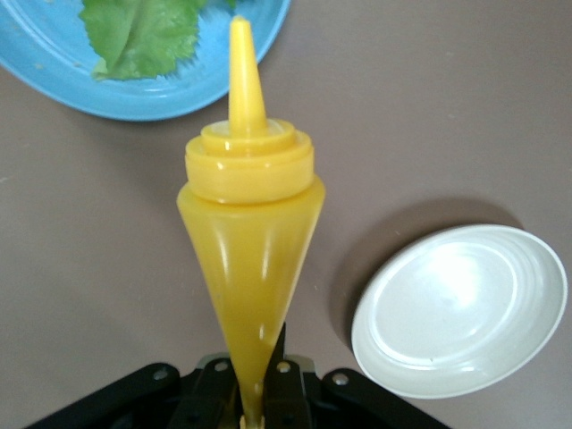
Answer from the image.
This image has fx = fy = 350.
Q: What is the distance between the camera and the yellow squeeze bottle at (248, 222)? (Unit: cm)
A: 8.6 cm
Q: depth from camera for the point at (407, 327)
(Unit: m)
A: 0.333 m
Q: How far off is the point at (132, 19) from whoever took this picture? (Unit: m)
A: 0.191 m
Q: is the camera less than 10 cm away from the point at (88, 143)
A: no
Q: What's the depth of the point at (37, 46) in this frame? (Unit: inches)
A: 8.0 in
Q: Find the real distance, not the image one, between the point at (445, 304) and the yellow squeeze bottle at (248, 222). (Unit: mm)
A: 300 mm
